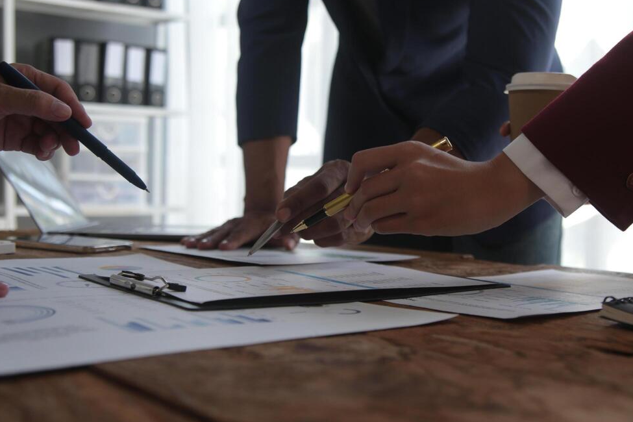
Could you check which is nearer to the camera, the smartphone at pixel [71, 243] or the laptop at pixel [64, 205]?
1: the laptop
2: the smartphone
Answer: 2: the smartphone
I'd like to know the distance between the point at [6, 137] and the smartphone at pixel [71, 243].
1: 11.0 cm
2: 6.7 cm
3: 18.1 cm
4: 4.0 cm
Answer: 1: 11.0 cm
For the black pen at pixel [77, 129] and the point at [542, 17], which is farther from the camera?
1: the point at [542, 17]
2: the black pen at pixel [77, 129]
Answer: 1: the point at [542, 17]
